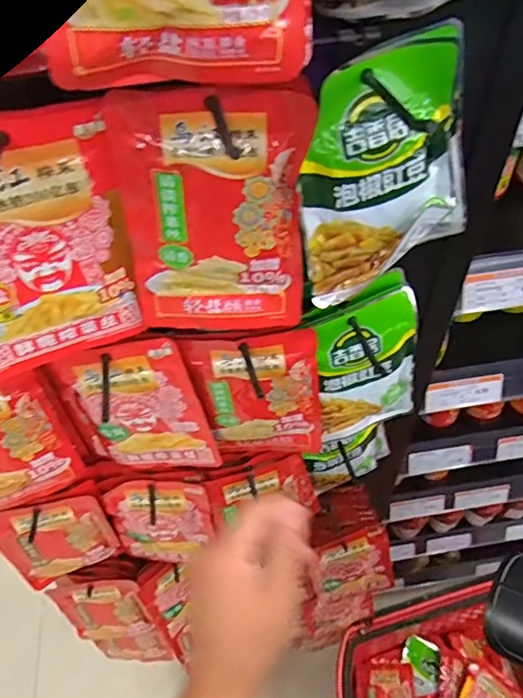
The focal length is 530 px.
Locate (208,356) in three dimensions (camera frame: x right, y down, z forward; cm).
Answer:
(-4.2, 0.6, 42.0)

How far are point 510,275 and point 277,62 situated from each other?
13.69 inches

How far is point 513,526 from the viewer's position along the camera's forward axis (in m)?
1.069

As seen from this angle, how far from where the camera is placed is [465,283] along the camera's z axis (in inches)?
19.64

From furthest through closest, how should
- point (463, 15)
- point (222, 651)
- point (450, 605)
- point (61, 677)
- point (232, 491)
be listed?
point (61, 677) > point (450, 605) > point (232, 491) > point (222, 651) > point (463, 15)

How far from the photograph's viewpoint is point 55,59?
221 millimetres

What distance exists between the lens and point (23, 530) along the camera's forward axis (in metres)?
0.527

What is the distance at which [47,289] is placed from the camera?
33.2 cm

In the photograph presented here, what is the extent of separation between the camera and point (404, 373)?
0.483 meters

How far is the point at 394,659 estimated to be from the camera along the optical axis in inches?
40.64

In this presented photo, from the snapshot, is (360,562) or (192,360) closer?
(192,360)

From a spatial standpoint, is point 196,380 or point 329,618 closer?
point 196,380

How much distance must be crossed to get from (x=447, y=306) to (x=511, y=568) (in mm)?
250

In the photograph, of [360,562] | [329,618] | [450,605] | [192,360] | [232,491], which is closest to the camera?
[192,360]

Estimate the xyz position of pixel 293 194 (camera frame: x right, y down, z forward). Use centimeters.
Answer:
(1.9, -9.4, 32.1)

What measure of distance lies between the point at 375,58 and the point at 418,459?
1.945 feet

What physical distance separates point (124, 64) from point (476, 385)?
21.52 inches

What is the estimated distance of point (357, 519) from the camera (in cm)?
67.7

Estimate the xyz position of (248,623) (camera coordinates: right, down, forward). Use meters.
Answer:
(-0.008, 0.174, 0.334)

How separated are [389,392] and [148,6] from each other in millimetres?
372

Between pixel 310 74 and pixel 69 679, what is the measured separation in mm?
1549

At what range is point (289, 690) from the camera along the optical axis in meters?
1.146

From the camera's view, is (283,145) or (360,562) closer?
(283,145)
